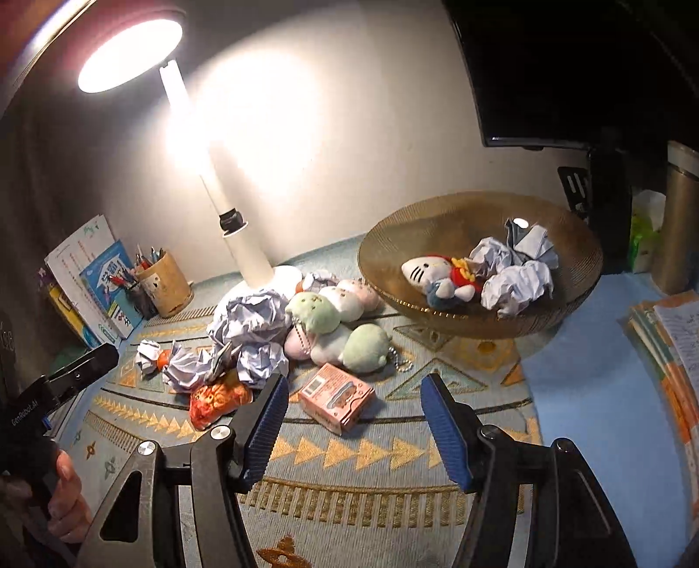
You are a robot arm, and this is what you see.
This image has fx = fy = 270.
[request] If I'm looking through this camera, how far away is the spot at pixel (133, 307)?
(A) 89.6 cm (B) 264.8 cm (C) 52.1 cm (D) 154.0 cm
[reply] C
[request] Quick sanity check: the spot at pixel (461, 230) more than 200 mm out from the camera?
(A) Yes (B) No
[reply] A
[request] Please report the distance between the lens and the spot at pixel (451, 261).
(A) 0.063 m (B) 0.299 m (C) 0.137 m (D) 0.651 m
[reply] B
